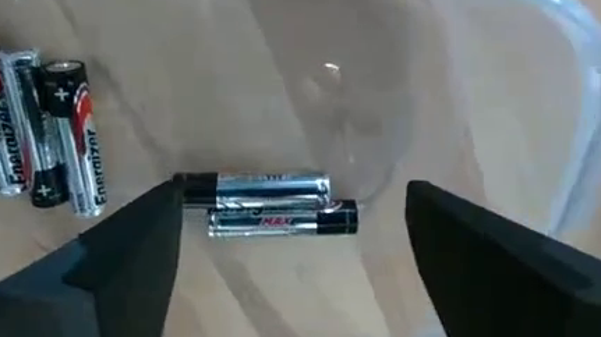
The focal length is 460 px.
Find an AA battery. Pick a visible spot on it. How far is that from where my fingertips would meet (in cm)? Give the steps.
Where the fingertips would meet: at (304, 202), depth: about 10.9 cm
AA battery: at (17, 63), depth: about 11.0 cm
Forward = object depth - fingertip depth = 11.0 - 10.9 = 0.1 cm
Right of the fingertips: about -7.0 cm
Down from the fingertips: about -3.4 cm
Distance = sqrt(forward^2 + right^2 + down^2) = sqrt(0.1^2 + (-7.0)^2 + (-3.4)^2) = 7.8 cm
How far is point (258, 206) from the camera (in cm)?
13.0
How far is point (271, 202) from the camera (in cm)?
13.0
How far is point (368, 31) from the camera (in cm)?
11.6
